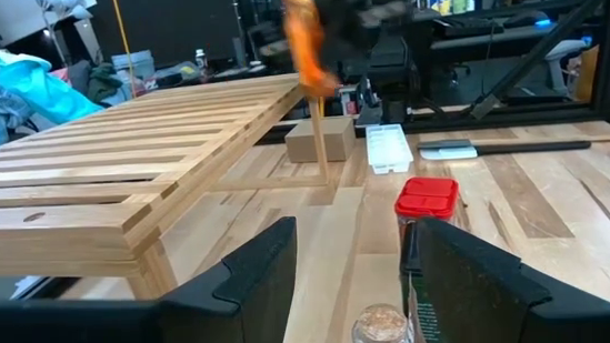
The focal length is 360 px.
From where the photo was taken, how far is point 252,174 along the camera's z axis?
0.636 m

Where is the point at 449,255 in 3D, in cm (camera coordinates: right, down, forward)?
(3.5, 2.0, 8.5)

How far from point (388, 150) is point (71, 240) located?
1.617 ft

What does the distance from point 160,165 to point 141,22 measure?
3.546 metres

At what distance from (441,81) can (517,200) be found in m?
0.748

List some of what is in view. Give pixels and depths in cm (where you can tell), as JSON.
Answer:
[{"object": "red tin", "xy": [427, 200], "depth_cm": 30.1}, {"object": "tiny clear jar", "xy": [383, 332]}]

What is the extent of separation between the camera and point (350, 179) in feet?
1.838

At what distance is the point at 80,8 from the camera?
11.625 ft

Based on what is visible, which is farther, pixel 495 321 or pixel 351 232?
pixel 351 232

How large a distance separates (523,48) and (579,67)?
791mm

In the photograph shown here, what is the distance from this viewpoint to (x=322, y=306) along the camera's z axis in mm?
321

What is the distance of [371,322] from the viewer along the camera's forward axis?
221mm

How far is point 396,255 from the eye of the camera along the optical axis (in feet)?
1.210

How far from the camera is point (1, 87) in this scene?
1.115 metres

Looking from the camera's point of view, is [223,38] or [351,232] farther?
[223,38]

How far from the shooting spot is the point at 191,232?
1.582 feet

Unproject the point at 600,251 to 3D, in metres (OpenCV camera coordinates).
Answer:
(0.278, 0.075, 0.323)

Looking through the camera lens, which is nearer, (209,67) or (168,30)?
(209,67)
